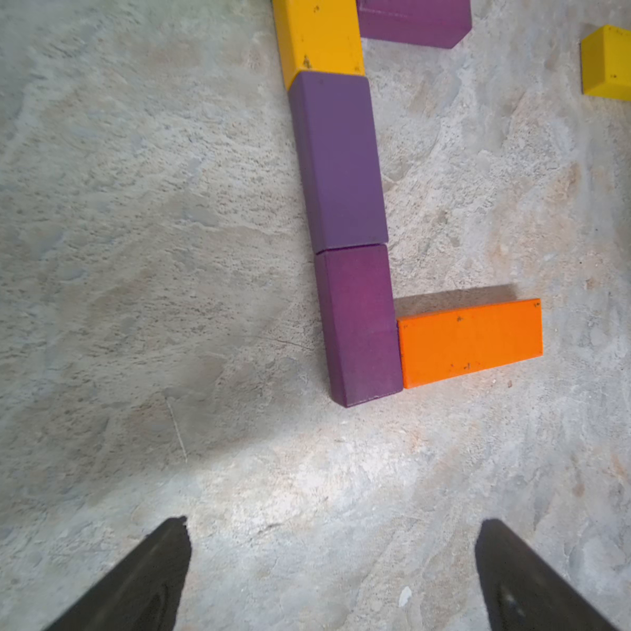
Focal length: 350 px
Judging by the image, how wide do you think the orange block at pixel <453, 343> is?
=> Looks like 27 mm.
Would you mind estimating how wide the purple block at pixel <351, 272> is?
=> About 30 mm, judging by the image.
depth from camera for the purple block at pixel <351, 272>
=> Close to 137 mm.
